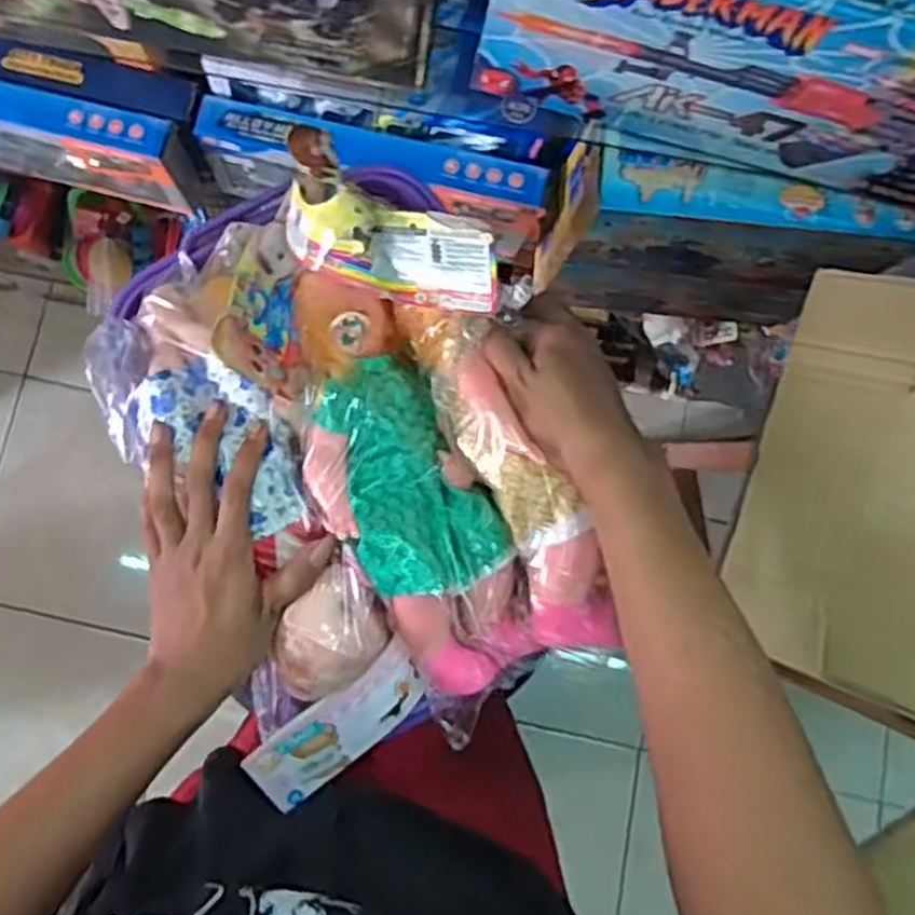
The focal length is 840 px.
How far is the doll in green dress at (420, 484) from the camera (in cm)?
57.5
